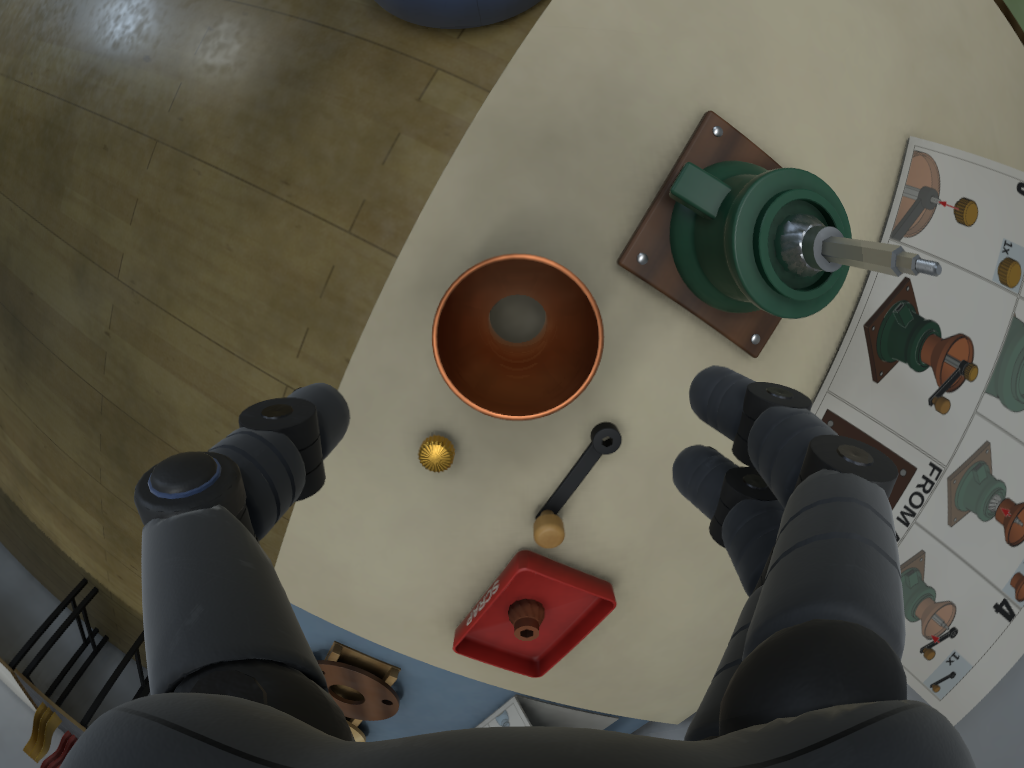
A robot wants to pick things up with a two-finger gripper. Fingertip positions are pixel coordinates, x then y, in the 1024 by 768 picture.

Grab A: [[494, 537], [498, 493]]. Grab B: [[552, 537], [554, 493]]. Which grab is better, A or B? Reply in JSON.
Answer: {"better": "B", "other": "misses"}

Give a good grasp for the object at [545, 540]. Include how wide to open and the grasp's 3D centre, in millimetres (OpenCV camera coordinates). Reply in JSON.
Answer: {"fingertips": [[520, 518], [574, 513]], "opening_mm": 46, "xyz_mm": [31, 114, 381]}

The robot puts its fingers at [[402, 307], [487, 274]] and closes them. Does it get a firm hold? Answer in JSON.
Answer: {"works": false, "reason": "finger_hits_object"}

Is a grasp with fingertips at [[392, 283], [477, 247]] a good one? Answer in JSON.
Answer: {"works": false, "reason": "finger_hits_object"}

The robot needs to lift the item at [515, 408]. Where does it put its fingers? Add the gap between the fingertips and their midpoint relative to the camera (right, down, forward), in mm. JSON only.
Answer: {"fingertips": [[530, 328], [610, 328]], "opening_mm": 52, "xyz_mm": [38, -35, 289]}

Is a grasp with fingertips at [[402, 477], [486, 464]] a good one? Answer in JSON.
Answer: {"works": false, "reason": "slips"}

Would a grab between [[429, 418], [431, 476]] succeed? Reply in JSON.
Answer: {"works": true}

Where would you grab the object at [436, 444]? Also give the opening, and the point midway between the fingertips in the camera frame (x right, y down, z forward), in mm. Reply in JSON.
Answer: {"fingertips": [[409, 438], [467, 458]], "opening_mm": 50, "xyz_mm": [-60, 53, 365]}

